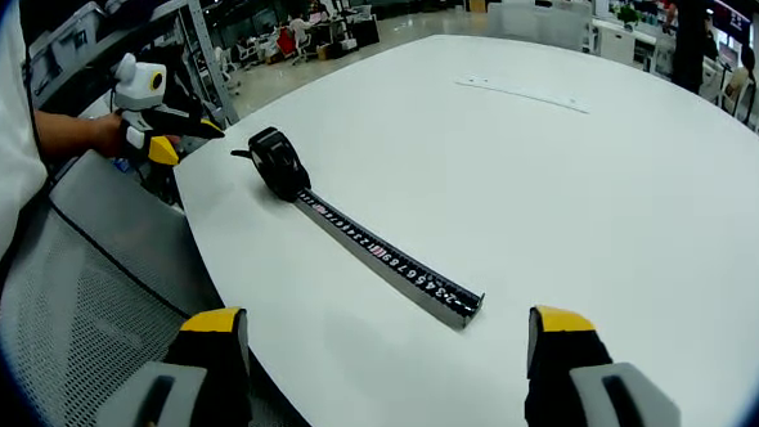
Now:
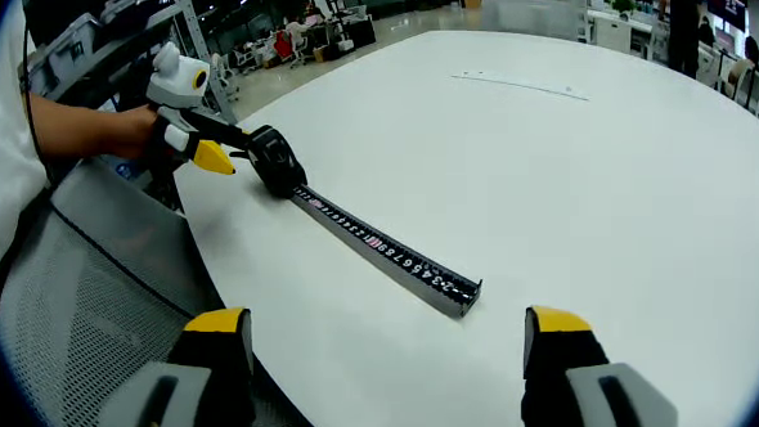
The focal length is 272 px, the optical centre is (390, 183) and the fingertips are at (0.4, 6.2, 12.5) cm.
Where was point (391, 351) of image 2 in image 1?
[393, 359]
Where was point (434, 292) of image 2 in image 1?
[437, 304]
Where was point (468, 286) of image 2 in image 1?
[471, 298]
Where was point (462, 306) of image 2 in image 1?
[464, 318]
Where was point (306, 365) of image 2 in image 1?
[307, 369]
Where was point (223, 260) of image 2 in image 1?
[223, 260]
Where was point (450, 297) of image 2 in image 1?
[453, 309]
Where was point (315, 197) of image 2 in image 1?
[319, 202]
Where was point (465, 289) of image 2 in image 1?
[468, 301]
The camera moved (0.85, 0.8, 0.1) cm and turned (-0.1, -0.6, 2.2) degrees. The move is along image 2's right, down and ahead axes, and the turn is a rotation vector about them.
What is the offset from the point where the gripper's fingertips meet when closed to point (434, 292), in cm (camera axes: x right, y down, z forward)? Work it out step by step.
Match in image 1: (437, 304)
Lens distortion: too large to triangulate
Depth ≈ 19.3 cm
Right of the camera ≈ 3.3 cm
Down from the camera ≈ 8.3 cm
From the fingertips = (right, down, depth) - fingertips = (3.3, 8.3, 19.3) - (0.4, 6.2, 12.5) = (2.9, 2.1, 6.8) cm
Is that point where the fingertips would close? no
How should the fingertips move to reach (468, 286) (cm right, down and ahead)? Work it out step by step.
Match in image 1: (471, 298)
Lens distortion: too large to triangulate
Depth ≈ 18.5 cm
Right of the camera ≈ 5.8 cm
Down from the camera ≈ 7.6 cm
From the fingertips = (right, down, depth) - fingertips = (5.8, 7.6, 18.5) - (0.4, 6.2, 12.5) = (5.4, 1.4, 6.0) cm
Is that point where the fingertips would close? no
